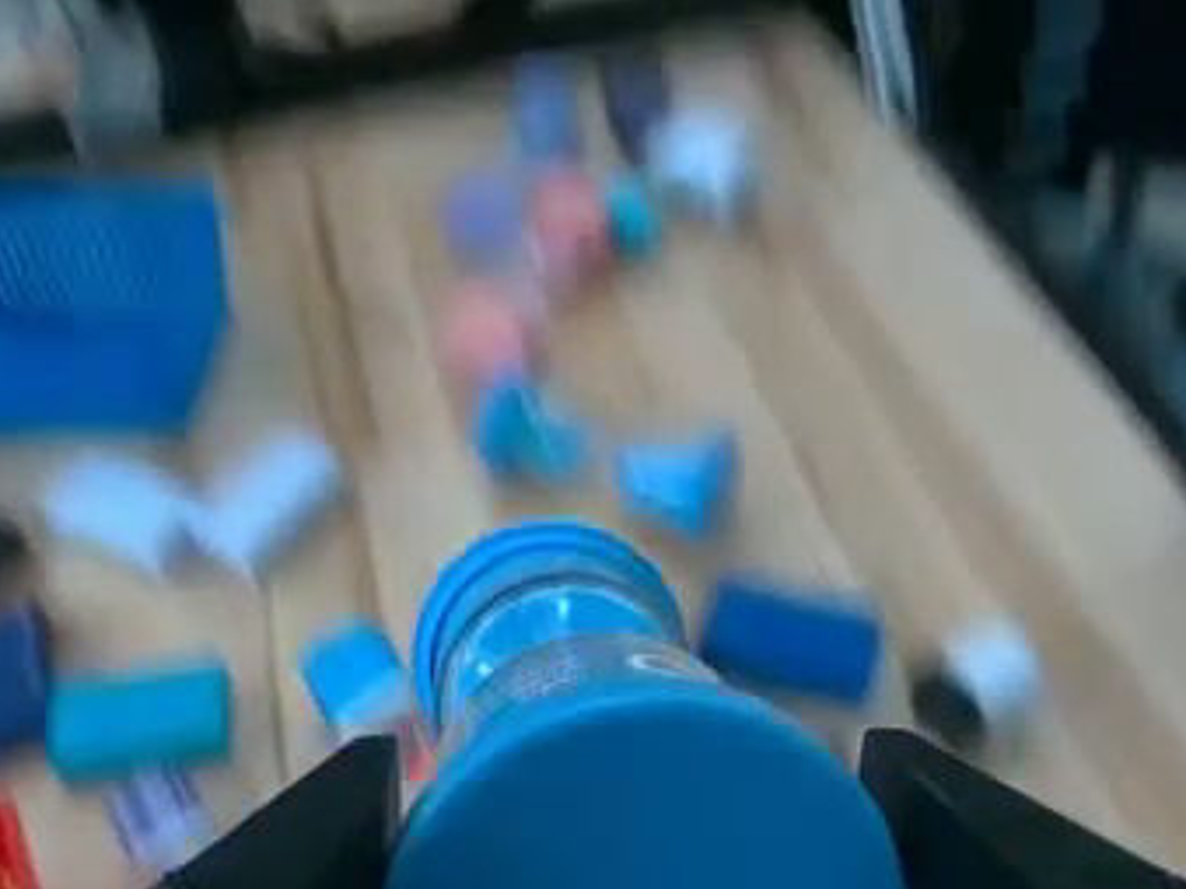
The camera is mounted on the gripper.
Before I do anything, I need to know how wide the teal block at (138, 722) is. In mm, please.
34 millimeters
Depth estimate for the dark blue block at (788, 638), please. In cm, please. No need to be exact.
40 centimeters
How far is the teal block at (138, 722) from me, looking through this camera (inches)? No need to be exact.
16 inches
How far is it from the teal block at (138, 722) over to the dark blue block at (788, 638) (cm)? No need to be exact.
23 centimeters
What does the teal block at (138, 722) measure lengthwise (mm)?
65 millimeters
